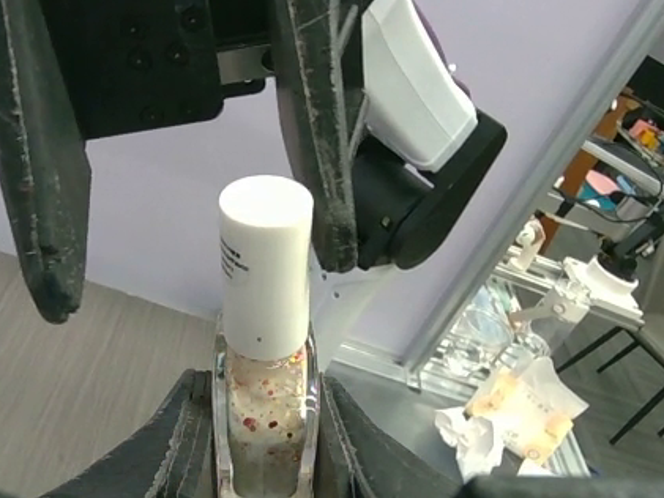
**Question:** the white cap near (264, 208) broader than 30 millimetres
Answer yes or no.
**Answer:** no

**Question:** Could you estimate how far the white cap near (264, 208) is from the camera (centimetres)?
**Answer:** around 9.8 centimetres

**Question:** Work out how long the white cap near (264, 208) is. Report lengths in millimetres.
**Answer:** around 33 millimetres

